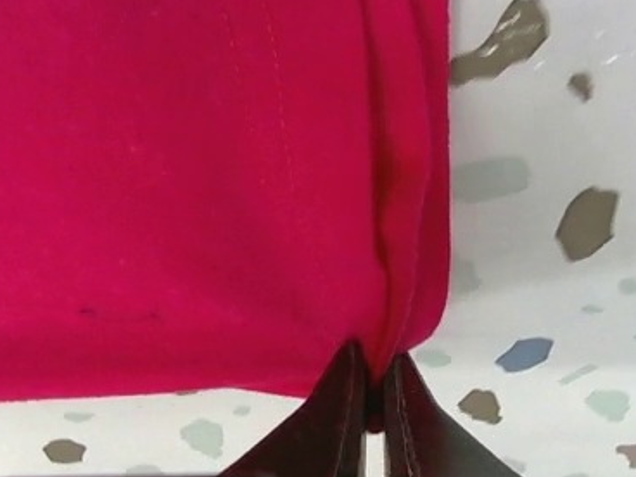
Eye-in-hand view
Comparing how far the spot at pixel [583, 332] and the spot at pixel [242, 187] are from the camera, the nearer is the spot at pixel [242, 187].
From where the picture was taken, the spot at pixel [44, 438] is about 0.205 meters away.
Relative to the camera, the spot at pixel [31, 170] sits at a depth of 0.137 meters.
